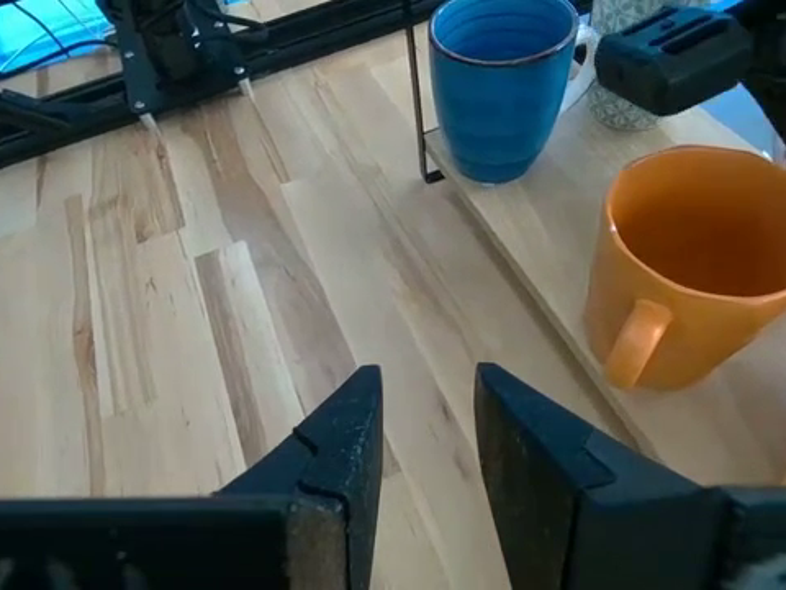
- Camera stays still; the handle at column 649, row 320 moves. Right or left to be horizontally centred? Format: JSON
- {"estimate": "left"}
- Which way does the glossy blue mug at column 503, row 40 need to move relative to the camera to reach the handle, farther or closer? Format: JSON
- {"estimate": "closer"}
- Toward the handle, does the glossy blue mug at column 503, row 40 need to move up or down in the image? Format: JSON
- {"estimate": "down"}
- For avoiding the orange mug at column 718, row 243, which lateral direction is correct for the gripper? Format: JSON
- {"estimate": "left"}
- After the gripper moves 10 cm in its pointing direction, are the fingertips beyond the point level with the orange mug at column 718, row 243? Format: JSON
- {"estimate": false}
